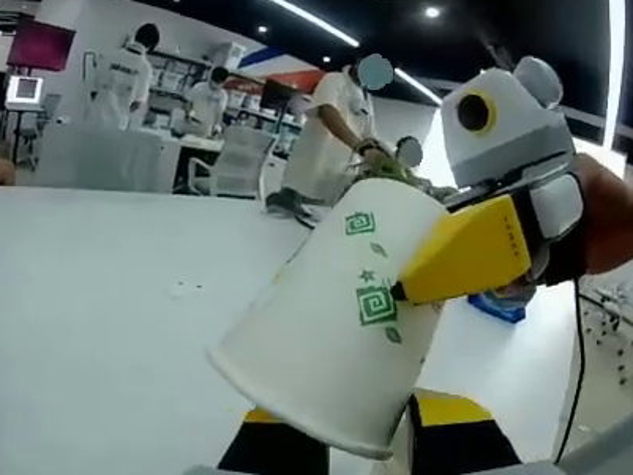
Which object has the greater depth, point column 400, row 120 or point column 550, row 0?
point column 400, row 120
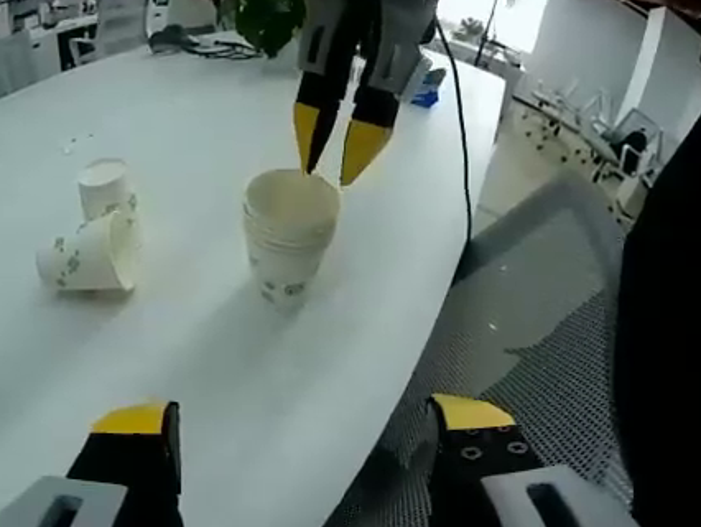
Which object has the greater depth, point column 20, row 256 or point column 297, row 119?
point column 20, row 256
